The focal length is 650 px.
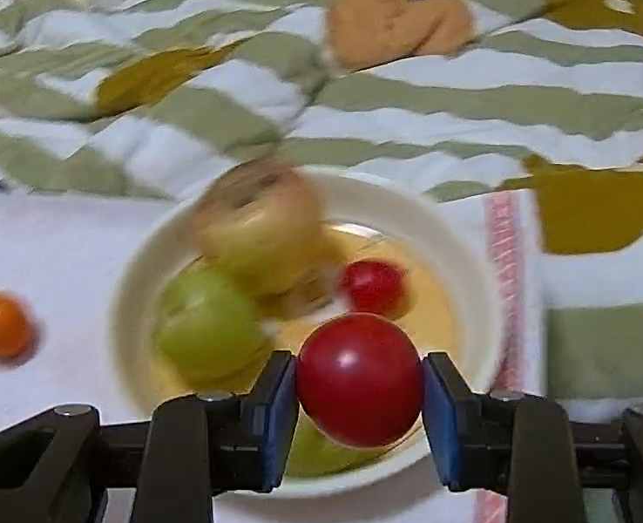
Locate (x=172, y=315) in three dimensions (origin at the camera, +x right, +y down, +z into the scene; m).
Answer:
(-0.070, 0.026, 0.300)

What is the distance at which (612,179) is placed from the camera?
544 millimetres

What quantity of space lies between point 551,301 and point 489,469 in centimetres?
42.4

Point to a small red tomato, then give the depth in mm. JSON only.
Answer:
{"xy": [375, 285], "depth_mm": 337}

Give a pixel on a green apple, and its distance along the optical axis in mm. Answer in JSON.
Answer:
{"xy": [207, 327], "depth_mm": 294}

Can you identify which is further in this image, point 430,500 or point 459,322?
point 459,322

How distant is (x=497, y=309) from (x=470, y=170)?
1.106ft

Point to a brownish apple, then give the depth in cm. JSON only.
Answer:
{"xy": [264, 227], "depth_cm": 31.8}

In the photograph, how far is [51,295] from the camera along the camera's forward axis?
0.37 meters

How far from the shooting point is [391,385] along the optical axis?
13.5 cm

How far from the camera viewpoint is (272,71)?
2.566 feet

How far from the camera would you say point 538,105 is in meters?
0.76

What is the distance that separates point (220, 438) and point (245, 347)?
20.2cm

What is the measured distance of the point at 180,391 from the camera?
32.2 cm

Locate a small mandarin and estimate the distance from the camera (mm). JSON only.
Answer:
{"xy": [3, 324], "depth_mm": 329}

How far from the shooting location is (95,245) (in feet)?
1.31

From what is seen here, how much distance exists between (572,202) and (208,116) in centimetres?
40.7

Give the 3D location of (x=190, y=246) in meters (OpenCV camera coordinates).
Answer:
(-0.076, -0.008, 0.374)

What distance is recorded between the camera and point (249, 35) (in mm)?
896

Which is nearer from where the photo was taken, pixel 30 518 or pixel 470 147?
pixel 30 518

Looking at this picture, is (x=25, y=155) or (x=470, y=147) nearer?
(x=470, y=147)
